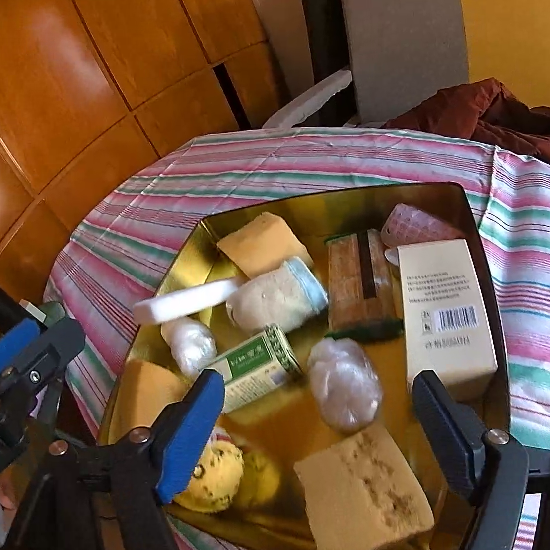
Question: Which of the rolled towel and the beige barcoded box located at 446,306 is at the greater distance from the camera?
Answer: the rolled towel

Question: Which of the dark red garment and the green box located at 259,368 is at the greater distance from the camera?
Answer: the dark red garment

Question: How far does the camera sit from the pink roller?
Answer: approx. 23.7 centimetres

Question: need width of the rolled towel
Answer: approx. 5.1 centimetres

